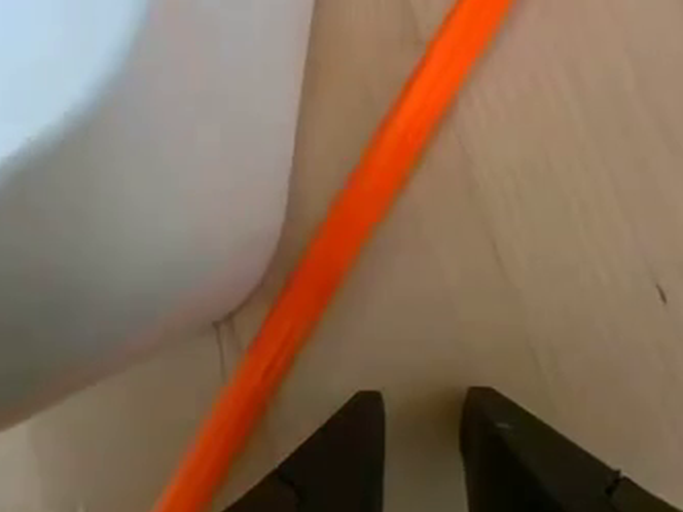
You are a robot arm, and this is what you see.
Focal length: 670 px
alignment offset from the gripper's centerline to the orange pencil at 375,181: Left: 0.9 centimetres; up: 3.7 centimetres.
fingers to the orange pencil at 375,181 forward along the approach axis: 1.1 centimetres.
